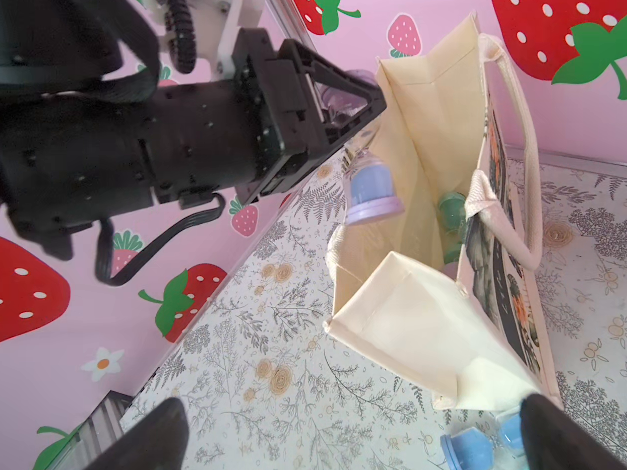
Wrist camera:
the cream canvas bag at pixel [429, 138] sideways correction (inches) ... right: 3.7
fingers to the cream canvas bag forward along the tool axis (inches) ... 14.0
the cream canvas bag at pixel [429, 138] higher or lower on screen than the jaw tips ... higher
